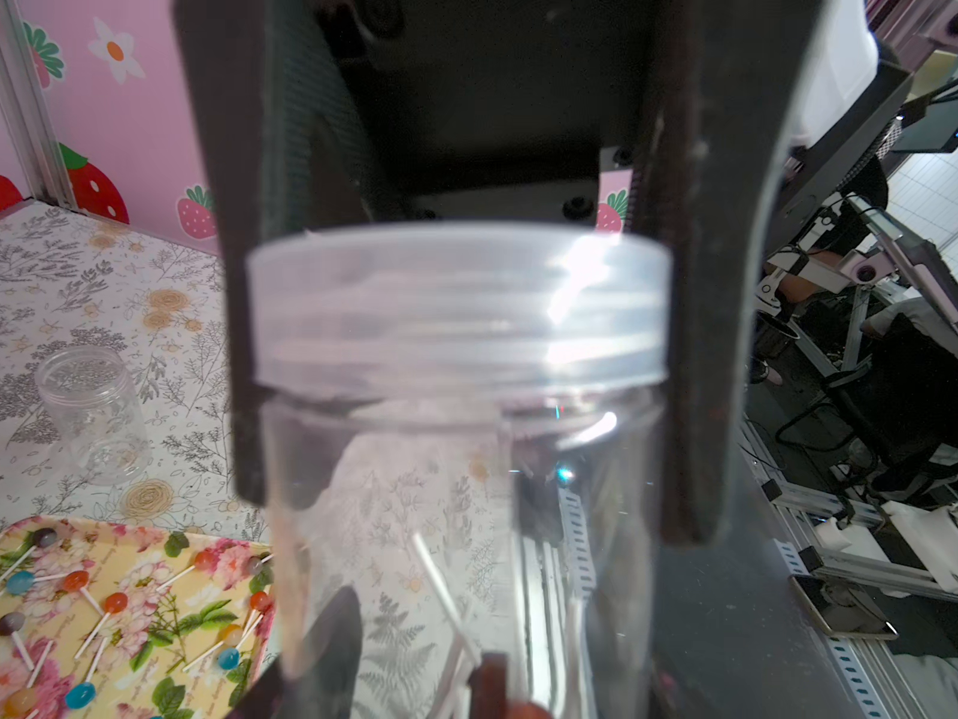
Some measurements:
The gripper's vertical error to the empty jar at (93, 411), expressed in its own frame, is 8.8 centimetres down.
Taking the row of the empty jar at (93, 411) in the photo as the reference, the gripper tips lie below it.
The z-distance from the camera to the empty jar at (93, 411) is 33.2 centimetres.
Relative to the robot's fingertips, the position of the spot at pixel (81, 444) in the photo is higher.
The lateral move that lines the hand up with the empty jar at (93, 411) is 31.9 centimetres left.
